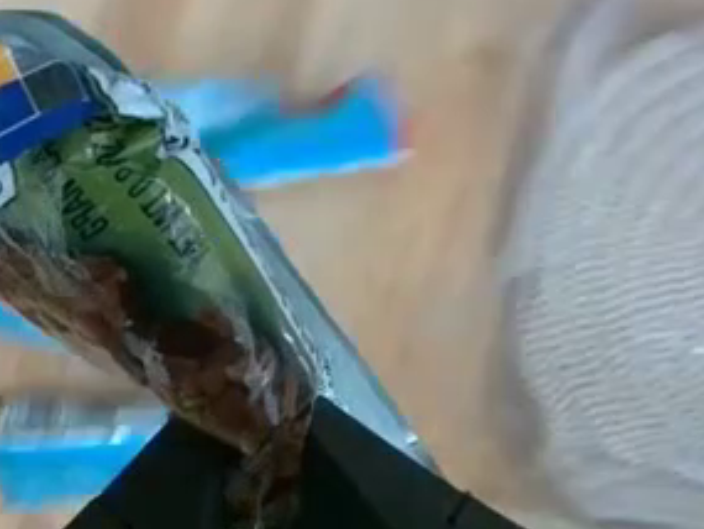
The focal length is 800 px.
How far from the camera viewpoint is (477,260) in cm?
29.7

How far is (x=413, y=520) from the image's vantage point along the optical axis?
73mm

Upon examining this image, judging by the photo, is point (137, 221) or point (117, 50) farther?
point (117, 50)

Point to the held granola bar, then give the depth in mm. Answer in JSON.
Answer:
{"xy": [129, 233], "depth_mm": 83}

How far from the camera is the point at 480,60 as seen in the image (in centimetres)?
30.2

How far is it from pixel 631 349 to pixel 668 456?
3.9cm

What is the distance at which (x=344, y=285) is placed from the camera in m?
0.29

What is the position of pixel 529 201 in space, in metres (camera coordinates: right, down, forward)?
(0.060, -0.022, 0.298)

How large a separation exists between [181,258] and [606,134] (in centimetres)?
24.5

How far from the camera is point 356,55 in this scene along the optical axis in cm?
29.4

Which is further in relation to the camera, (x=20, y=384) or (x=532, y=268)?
(x=532, y=268)

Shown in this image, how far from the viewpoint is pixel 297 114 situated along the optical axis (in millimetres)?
264

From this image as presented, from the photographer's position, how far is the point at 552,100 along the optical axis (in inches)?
11.95

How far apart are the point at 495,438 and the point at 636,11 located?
159 millimetres

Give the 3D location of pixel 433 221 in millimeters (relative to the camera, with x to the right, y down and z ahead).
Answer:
(27, -15, 295)

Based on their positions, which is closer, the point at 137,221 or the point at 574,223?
the point at 137,221

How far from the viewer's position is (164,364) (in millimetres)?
86

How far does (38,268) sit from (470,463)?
23.5 centimetres
